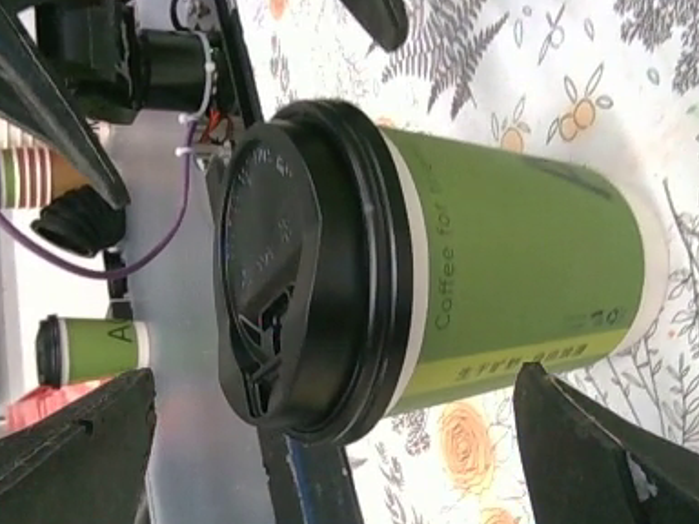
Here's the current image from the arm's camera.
What's the end-to-end length of the takeout coffee at pixel (x=399, y=268)? I need it in centimetres.
Answer:
12.3
What's the distance between the takeout coffee at pixel (x=399, y=268) and the lid at pixel (x=314, y=281)? I need it in centimetres.
Answer:
1.8
Need depth of the lid at pixel (x=314, y=281) from the camera. I need it in centimetres.
Answer:
14.9
Hey, how wide's the takeout coffee at pixel (x=399, y=268)? I need it in centimetres.
Answer:
7.1
